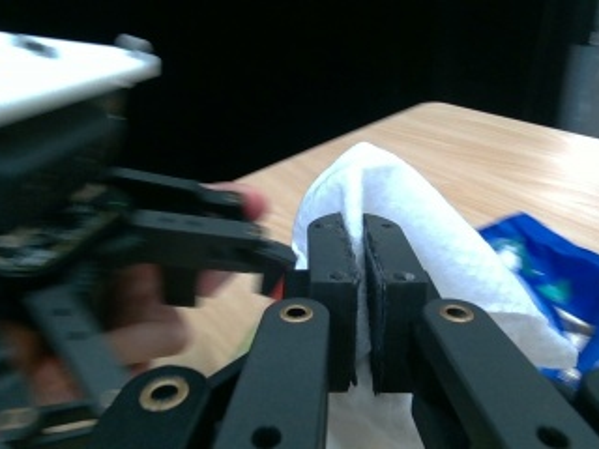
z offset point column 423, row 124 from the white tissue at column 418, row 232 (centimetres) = 45
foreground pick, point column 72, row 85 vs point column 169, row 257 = point column 72, row 85
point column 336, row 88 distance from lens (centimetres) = 120
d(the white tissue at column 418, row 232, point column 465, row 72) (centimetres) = 145
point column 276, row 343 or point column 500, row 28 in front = point column 276, row 343
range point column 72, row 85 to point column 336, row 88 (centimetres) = 116
